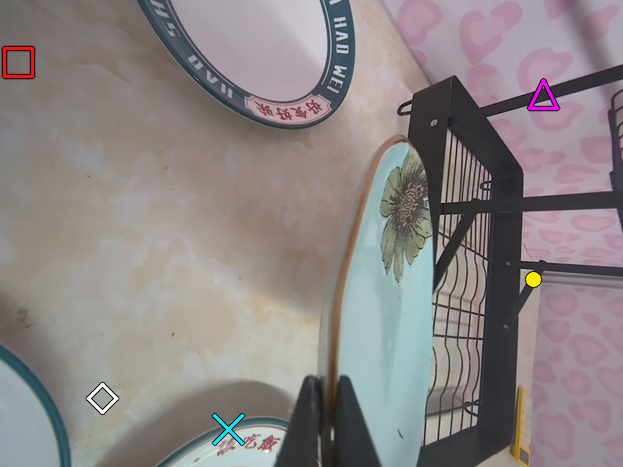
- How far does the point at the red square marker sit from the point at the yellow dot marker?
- A straight line from the point at the yellow dot marker to the point at the red square marker would be 595 mm long.
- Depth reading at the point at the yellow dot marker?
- The distance from the camera to the point at the yellow dot marker comes out to 431 mm.
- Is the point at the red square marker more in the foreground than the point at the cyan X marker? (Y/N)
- Y
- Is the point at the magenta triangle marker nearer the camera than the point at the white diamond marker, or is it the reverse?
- Of the point at the white diamond marker and the point at the magenta triangle marker, the one nearer the lens is the point at the white diamond marker.
